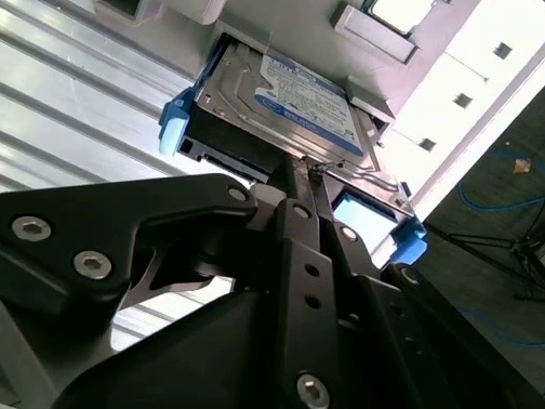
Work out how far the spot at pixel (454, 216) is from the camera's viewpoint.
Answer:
about 51.1 in
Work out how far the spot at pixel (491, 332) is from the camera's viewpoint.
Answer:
about 60.2 in
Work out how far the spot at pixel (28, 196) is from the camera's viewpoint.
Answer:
about 3.1 in
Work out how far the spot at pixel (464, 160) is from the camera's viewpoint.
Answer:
about 13.2 in
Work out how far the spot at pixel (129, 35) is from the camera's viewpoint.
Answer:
about 11.4 in
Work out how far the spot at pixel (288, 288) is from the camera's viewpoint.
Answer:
about 3.3 in
